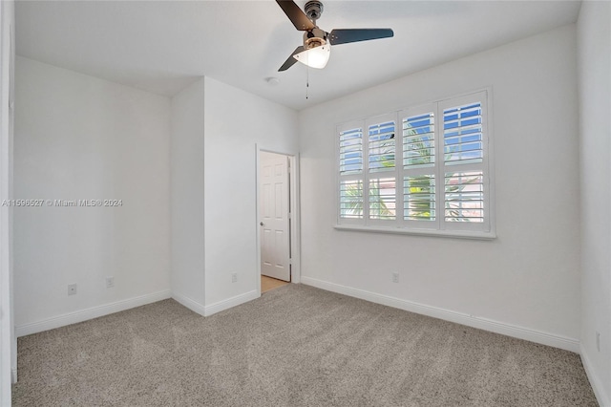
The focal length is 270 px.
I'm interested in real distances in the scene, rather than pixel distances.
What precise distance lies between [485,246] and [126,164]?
162 inches

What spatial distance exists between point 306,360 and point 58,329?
2592 millimetres

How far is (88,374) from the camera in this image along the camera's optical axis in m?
2.06

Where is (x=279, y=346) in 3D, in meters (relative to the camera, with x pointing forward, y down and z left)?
(2.43, 1.28, 0.23)

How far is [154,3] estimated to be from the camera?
2.00m

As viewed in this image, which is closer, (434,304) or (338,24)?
(338,24)

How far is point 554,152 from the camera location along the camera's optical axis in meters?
2.35

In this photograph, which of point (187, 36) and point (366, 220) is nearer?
point (187, 36)

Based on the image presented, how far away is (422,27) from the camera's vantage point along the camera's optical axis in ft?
7.51

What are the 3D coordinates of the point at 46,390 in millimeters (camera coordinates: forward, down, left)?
(1888, 1296, 1800)

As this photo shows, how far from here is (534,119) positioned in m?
2.43

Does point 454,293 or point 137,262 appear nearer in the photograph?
point 454,293

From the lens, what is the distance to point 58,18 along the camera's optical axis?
6.99ft

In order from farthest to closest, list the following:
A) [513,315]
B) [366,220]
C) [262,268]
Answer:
[262,268] > [366,220] > [513,315]

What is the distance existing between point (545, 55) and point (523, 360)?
258cm

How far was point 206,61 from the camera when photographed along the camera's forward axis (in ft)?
9.24

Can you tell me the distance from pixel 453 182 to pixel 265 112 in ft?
8.43

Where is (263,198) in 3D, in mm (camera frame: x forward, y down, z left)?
(4805, -93, 751)

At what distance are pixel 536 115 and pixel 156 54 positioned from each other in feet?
11.8

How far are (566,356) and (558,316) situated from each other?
1.00 feet

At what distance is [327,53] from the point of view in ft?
6.38

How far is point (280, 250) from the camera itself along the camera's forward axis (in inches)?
178

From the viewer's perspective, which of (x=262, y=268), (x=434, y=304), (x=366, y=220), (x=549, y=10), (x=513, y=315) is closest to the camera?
(x=549, y=10)
